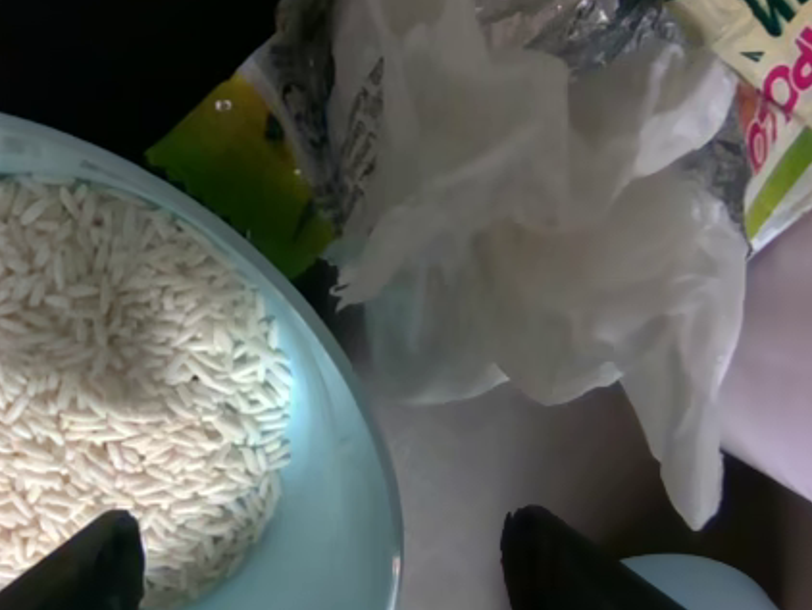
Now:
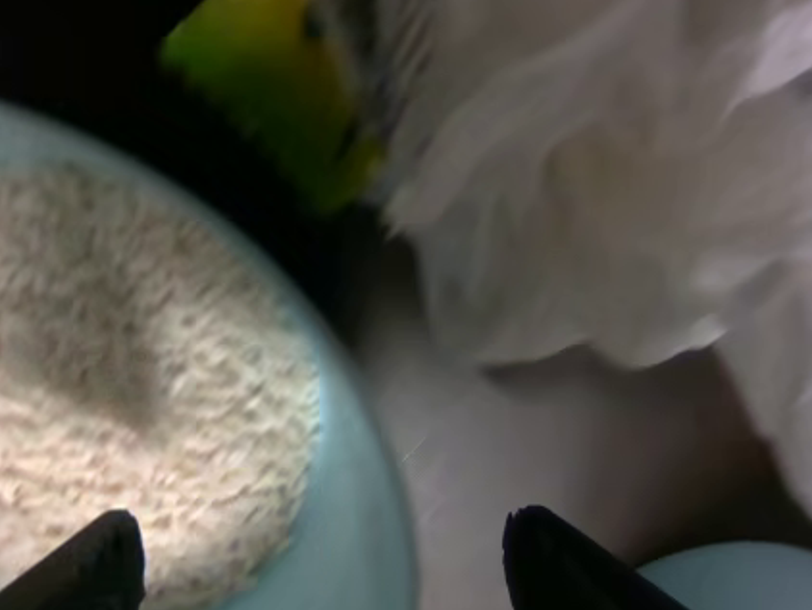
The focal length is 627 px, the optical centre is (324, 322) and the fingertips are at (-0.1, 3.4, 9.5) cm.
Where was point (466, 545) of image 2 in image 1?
[426, 551]
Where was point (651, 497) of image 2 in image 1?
[576, 513]
